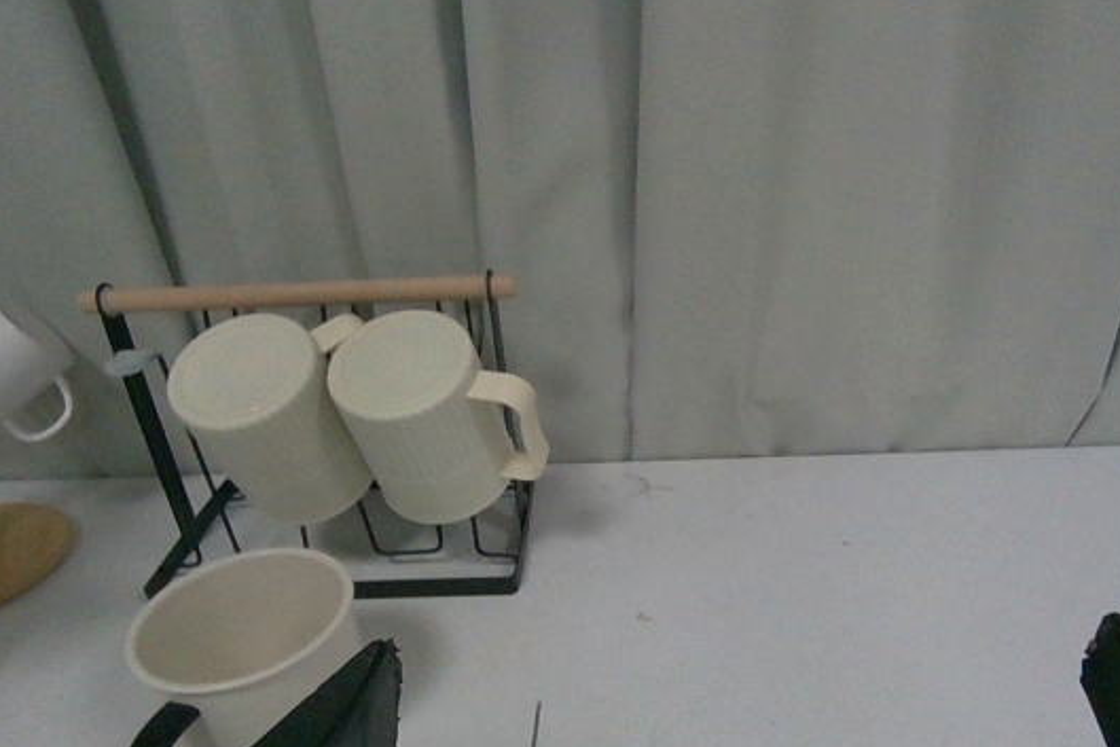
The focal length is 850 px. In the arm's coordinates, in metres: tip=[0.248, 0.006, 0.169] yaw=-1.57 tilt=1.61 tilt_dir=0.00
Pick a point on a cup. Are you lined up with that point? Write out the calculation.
Cup: at (420, 405)
Spot straight below the gripper: below the image
Error right in the image ≈ -0.117 m
Error up in the image ≈ 0.294 m
Image right, in the arm's axes = (cos(yaw), sin(yaw)) = (cos(-1.57), sin(-1.57)) = (0.001, -1.000)
Image up, in the arm's axes = (-sin(yaw), cos(yaw)) = (1.000, 0.001)
Move = error right × image right + error up × image up = -0.117 × (0.001, -1.000) + 0.294 × (1.000, 0.001) = (0.294, 0.117) m
New position = tip + move = (0.248, 0.006) + (0.294, 0.117) = (0.542, 0.123) m
Distance to move = √(0.294² + 0.117²) = 0.316 m
Lined up (within 0.02 m)? 0.316 ≥ 0.02, so no
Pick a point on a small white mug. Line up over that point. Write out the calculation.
Small white mug: at (246, 384)
Spot straight below the gripper: below the image
Error right in the image ≈ -0.205 m
Error up in the image ≈ 0.305 m
Image right, in the arm's axes = (cos(yaw), sin(yaw)) = (cos(-1.57), sin(-1.57)) = (0.001, -1.000)
Image up, in the arm's axes = (-sin(yaw), cos(yaw)) = (1.000, 0.001)
Move = error right × image right + error up × image up = -0.205 × (0.001, -1.000) + 0.305 × (1.000, 0.001) = (0.305, 0.205) m
New position = tip + move = (0.248, 0.006) + (0.305, 0.205) = (0.553, 0.211) m
Distance to move = √(0.305² + 0.205²) = 0.367 m
Lined up before the move (within 0.02 m)? 0.367 ≥ 0.02, so no
